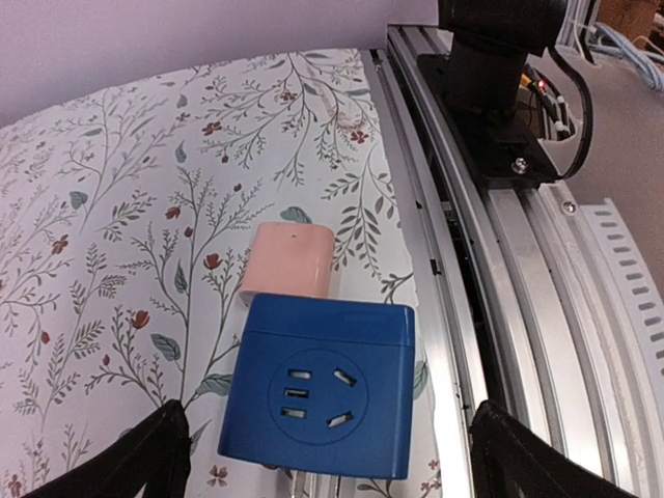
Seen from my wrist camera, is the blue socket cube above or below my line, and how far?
Up 0.003 m.

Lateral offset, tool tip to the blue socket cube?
Left 0.004 m.

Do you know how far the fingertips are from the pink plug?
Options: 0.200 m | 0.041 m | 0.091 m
0.091 m

